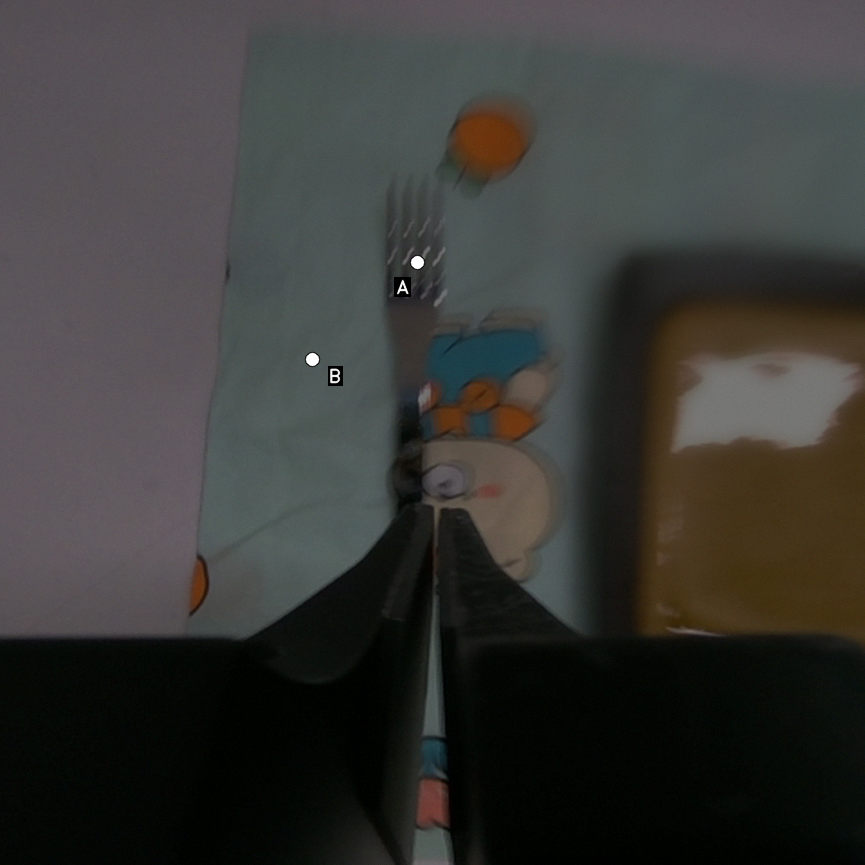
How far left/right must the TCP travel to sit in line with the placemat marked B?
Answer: 2.3 inches to the left
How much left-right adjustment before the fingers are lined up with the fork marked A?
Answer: 0.5 inches to the left
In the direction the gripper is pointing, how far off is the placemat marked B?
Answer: around 5.4 inches
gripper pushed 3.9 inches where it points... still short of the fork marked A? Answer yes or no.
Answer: yes
